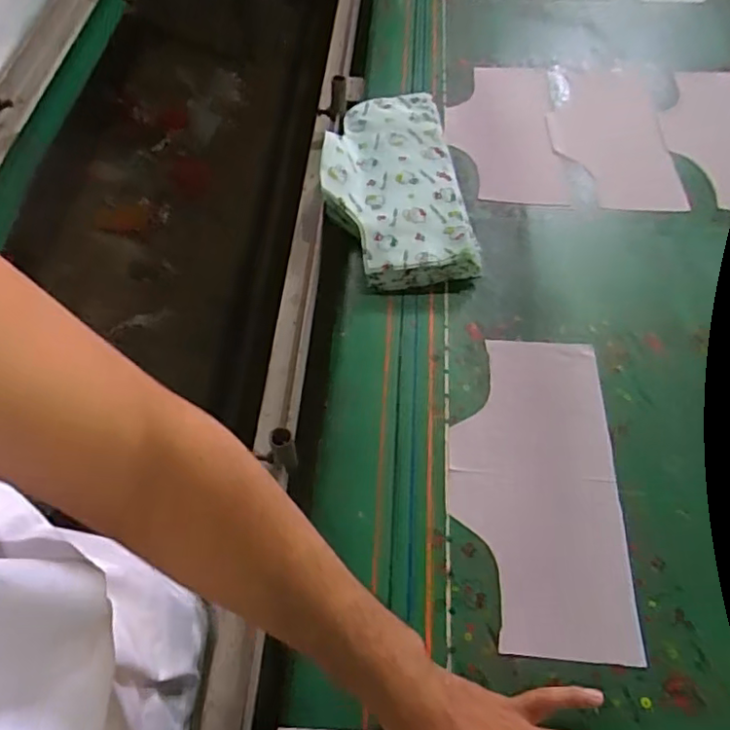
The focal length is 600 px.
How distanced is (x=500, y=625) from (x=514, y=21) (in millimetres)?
929

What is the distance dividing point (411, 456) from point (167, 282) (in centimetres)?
152.9

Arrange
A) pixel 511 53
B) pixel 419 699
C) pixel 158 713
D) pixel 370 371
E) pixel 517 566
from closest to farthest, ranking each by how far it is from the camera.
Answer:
pixel 419 699, pixel 158 713, pixel 517 566, pixel 370 371, pixel 511 53

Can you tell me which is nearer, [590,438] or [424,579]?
[424,579]

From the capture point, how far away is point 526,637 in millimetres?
478

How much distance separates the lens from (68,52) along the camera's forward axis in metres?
0.996

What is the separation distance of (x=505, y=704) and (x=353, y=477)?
22.1 centimetres

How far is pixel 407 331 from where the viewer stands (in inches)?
25.33

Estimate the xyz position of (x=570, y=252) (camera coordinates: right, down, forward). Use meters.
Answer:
(0.239, -0.130, 0.692)

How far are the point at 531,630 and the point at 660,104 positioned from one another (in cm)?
76.0

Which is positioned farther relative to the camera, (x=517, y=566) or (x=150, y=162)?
(x=150, y=162)

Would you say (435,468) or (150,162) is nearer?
(435,468)

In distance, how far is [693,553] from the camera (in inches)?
19.87

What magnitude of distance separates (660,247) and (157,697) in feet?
2.233

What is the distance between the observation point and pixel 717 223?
73.0cm

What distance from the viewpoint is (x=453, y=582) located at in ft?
1.653

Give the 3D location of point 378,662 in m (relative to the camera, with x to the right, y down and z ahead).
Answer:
(0.009, 0.193, 0.388)

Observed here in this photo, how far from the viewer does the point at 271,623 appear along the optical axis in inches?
15.14

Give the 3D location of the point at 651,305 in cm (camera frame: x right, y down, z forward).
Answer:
(30.9, -6.5, 64.4)

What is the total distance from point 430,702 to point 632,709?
0.563 feet

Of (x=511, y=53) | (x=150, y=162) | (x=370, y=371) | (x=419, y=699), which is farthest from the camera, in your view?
(x=150, y=162)

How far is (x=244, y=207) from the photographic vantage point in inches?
83.89

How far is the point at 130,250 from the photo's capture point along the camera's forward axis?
185.6cm
